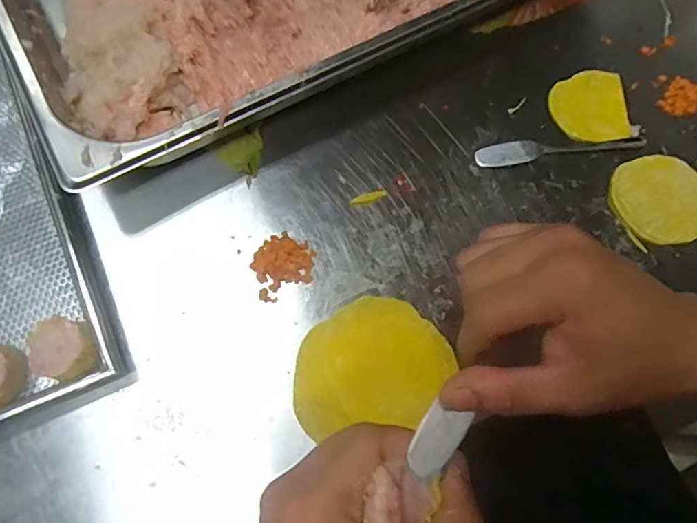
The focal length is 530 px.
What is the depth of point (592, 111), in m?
0.43
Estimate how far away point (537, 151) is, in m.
0.42
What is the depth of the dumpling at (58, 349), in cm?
34.6
